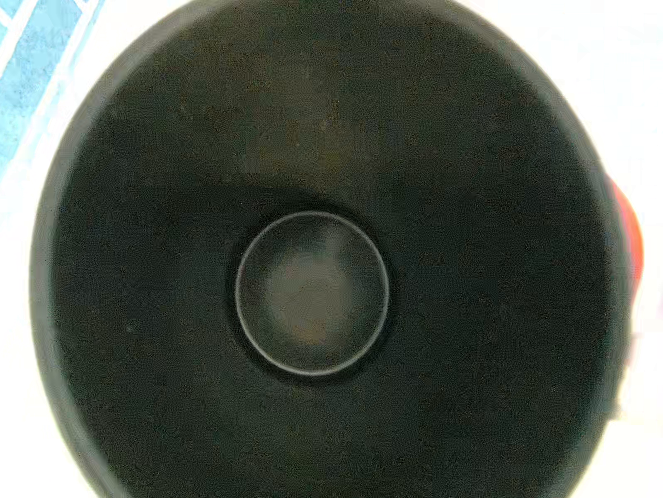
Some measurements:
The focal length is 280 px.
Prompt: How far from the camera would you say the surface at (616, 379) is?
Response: I'd estimate 6.6 cm.

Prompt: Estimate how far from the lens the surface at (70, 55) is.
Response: Estimated at 24.8 cm.

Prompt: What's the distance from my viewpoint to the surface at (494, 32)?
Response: Maybe 6.9 cm.

